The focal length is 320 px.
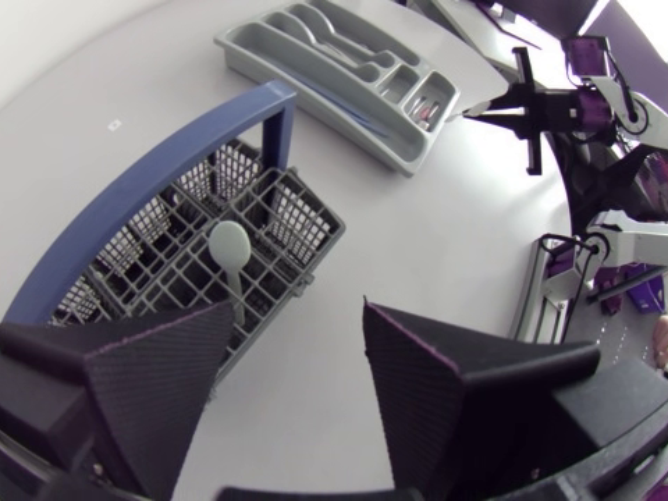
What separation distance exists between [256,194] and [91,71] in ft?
1.49

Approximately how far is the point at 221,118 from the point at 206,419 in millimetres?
271

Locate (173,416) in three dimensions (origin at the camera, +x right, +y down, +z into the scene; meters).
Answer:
(-0.043, 0.046, 0.069)

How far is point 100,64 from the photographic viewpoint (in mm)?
358

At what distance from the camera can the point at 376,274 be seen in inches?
14.33

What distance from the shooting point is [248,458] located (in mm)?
255

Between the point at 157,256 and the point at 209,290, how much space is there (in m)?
0.04

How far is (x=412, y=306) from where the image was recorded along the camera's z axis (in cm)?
36.3

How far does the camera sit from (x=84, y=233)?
3.55 inches

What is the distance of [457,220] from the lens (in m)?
0.43

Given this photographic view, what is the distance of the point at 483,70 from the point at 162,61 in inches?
29.45

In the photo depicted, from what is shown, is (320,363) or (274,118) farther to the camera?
(320,363)

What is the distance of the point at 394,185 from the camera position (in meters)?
0.42

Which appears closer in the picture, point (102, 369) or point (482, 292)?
point (102, 369)

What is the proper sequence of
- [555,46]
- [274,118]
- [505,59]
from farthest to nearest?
[555,46] → [505,59] → [274,118]

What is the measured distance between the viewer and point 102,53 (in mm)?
366

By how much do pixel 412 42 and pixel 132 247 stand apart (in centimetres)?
71.7

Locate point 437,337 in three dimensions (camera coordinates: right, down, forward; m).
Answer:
(0.025, 0.021, 0.071)

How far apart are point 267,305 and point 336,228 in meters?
0.08

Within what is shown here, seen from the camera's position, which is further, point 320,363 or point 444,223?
point 444,223

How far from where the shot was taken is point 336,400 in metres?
0.30

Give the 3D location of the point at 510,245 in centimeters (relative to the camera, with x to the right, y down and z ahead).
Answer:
(28.1, -0.3, 44.8)

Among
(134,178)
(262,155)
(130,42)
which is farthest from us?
(130,42)
